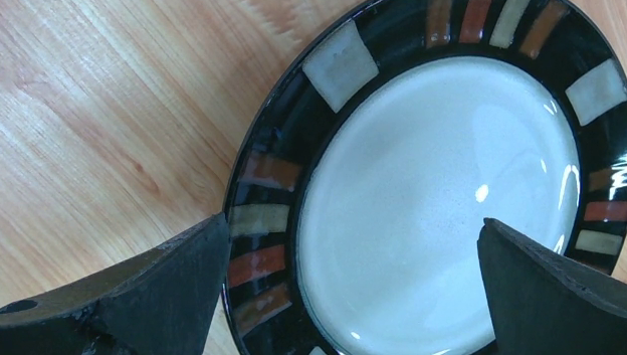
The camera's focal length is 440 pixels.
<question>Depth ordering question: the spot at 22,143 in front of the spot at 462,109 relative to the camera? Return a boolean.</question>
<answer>True</answer>
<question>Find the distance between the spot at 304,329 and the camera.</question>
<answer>About 19 centimetres.</answer>
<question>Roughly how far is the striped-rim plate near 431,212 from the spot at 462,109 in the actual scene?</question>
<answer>About 5 centimetres.</answer>
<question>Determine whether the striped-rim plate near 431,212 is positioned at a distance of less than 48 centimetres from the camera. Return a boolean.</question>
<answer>True</answer>
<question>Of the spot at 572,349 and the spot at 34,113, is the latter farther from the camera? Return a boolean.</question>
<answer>True</answer>
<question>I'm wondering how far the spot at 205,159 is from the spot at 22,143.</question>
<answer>About 6 centimetres.</answer>
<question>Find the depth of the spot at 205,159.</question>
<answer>About 18 centimetres.</answer>
